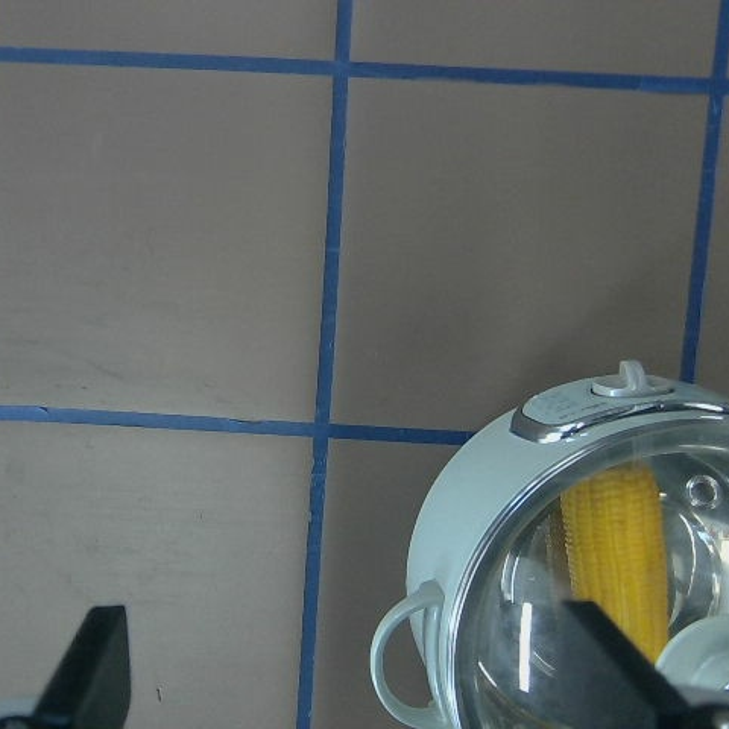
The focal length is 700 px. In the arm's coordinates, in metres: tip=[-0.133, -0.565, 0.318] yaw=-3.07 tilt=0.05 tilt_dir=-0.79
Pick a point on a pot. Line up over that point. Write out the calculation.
Pot: at (476, 503)
Going straight down, the gripper lands at: (317, 422)
Error right in the picture ~ 0.082 m
Error up in the picture ~ -0.029 m
Picture right, in the arm's axes = (cos(yaw), sin(yaw)) = (cos(-3.07), sin(-3.07)) = (-0.997, -0.072)
Picture up, in the arm's axes = (-sin(yaw), cos(yaw)) = (0.072, -0.997)
Move = error right * picture right + error up * picture up = 0.082 * (-0.997, -0.072) + (-0.029) * (0.072, -0.997) = (-0.084, 0.023) m
Goal = tip + move = (-0.133, -0.565) + (-0.084, 0.023) = (-0.217, -0.542) m
Length of the move = sqrt((-0.084)**2 + 0.023**2) = 0.087 m
Lined up already (within 0.02 m)? 0.087 >= 0.02, so no
